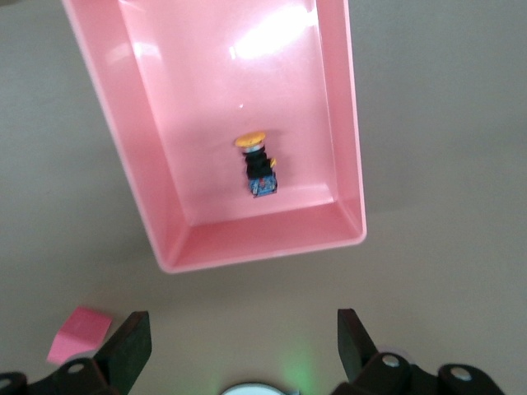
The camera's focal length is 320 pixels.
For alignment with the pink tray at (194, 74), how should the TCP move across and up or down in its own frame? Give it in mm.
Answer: left by 74 mm, up by 186 mm
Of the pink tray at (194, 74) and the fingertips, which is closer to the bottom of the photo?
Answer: the fingertips
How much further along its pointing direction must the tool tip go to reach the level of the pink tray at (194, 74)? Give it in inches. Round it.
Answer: roughly 10 in
